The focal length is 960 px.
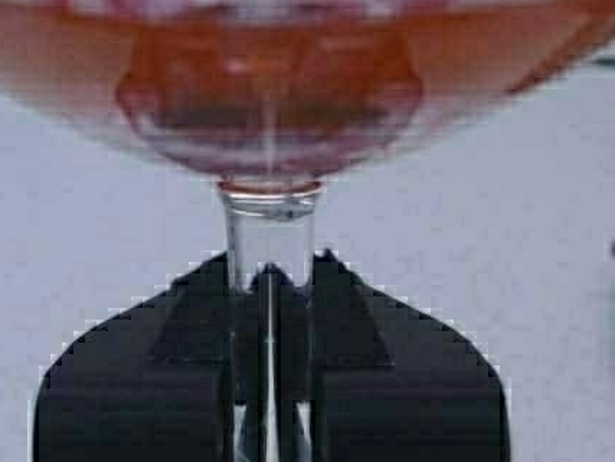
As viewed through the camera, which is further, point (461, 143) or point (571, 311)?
point (461, 143)

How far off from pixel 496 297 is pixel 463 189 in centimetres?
10.7

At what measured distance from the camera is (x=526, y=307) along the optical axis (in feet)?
1.031

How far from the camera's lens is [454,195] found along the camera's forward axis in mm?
413

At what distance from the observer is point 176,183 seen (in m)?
0.433

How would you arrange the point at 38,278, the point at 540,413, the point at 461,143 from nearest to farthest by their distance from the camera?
1. the point at 540,413
2. the point at 38,278
3. the point at 461,143

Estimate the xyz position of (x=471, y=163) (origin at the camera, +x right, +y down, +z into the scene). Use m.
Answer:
(0.077, -0.032, 0.454)

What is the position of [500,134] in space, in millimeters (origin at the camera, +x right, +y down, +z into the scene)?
(99, -50, 495)

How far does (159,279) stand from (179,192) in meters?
0.091

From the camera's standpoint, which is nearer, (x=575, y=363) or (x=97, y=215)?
(x=575, y=363)

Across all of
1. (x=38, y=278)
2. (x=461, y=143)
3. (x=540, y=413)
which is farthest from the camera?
(x=461, y=143)

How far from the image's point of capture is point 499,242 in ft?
1.197

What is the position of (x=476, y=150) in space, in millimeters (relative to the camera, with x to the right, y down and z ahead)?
(83, -40, 472)

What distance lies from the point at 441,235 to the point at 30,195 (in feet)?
0.602

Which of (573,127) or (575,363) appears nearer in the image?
(575,363)

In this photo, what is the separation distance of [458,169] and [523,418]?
0.201m

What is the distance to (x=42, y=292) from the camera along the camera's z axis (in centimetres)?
33.1

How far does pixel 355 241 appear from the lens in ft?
1.207

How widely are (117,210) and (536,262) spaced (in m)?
0.174

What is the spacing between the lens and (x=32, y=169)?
1.502 ft

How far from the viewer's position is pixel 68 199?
0.418 metres

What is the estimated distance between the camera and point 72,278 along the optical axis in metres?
0.342

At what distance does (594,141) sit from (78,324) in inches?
11.37
